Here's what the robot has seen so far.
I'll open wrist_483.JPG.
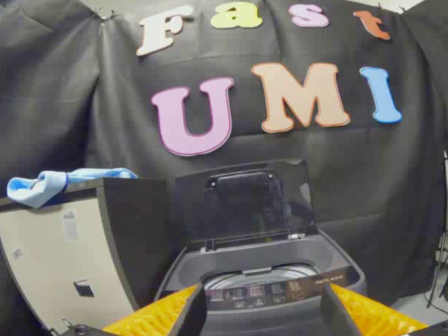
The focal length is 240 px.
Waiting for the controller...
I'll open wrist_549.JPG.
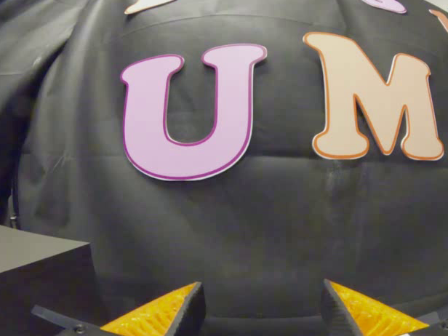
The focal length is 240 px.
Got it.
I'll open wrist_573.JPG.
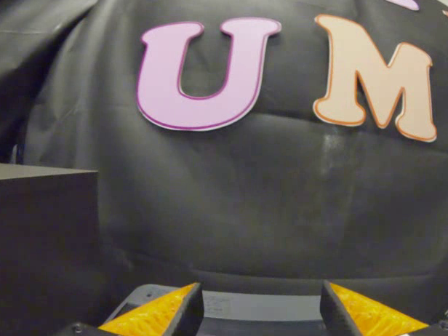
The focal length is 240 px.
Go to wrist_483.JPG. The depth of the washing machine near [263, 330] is 0.266 m.
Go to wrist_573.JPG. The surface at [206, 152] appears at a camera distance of 0.442 m.
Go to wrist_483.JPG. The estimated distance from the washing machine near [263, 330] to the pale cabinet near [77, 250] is 0.317 m.
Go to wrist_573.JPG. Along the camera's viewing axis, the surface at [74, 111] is 0.472 m out.
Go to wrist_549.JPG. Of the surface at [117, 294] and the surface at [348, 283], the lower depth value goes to the surface at [348, 283].
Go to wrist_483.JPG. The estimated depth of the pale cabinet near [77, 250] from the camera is 0.305 m.
